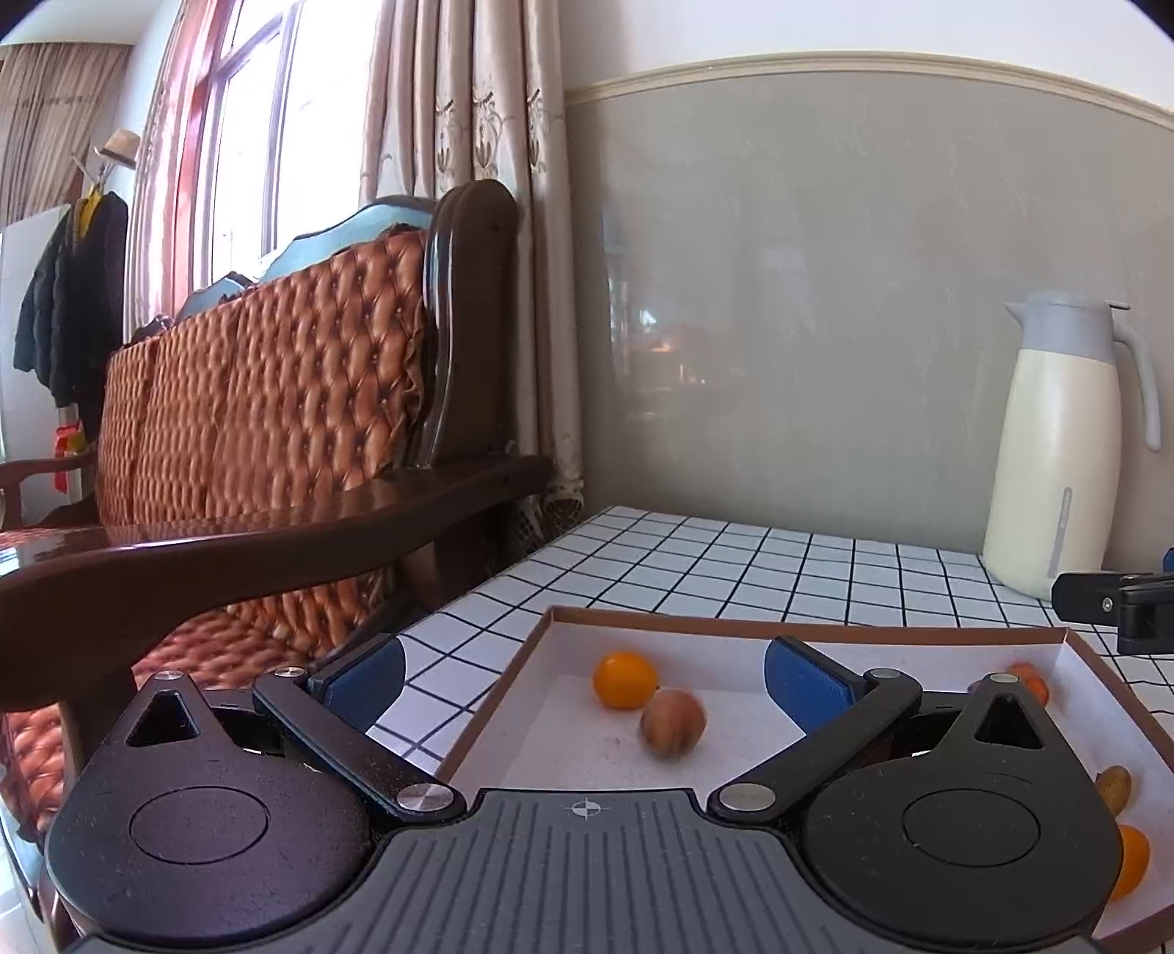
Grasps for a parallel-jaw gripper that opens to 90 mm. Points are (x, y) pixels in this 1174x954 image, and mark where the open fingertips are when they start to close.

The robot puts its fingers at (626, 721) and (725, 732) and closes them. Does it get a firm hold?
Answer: Yes

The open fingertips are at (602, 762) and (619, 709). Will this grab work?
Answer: No

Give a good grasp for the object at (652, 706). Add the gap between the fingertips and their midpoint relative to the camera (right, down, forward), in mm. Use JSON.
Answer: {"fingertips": [[608, 732], [737, 735]], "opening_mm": 64, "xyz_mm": [43, 113, 254]}

